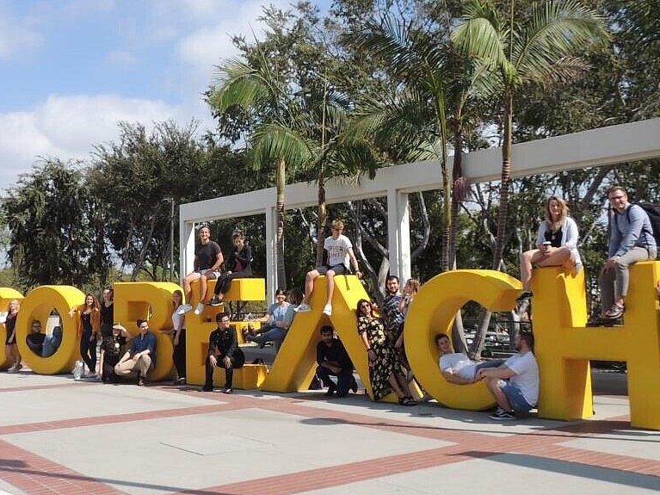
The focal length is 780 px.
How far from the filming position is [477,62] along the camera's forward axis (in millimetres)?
14276

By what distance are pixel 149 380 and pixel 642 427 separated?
9.41m

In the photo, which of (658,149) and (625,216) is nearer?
(625,216)

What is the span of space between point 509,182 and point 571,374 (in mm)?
5520

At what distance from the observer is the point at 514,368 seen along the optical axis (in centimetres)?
1005

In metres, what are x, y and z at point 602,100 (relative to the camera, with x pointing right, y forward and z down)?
(7.85, 22.76, -4.24)

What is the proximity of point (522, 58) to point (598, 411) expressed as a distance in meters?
6.52

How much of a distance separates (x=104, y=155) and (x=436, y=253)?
16540 millimetres

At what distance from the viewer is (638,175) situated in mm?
22774

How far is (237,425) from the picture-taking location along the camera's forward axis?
32.1 feet

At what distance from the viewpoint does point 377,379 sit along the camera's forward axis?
38.5ft

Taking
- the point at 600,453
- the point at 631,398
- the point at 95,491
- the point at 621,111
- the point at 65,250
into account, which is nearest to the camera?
the point at 95,491

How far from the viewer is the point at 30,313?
17.1 m

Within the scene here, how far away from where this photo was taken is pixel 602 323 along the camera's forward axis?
31.7ft

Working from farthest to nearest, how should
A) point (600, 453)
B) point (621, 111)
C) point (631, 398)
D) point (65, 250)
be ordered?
point (65, 250) → point (621, 111) → point (631, 398) → point (600, 453)

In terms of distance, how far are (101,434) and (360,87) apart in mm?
17263

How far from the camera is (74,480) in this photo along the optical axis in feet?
22.4

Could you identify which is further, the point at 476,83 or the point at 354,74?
the point at 354,74

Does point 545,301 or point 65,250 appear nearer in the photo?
point 545,301

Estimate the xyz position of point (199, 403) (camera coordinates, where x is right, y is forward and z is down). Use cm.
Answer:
(-202, 1203, 241)

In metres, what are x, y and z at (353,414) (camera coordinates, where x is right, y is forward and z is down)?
(0.31, 10.64, 2.27)

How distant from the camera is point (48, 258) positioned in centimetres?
3686

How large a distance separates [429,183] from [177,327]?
612 centimetres
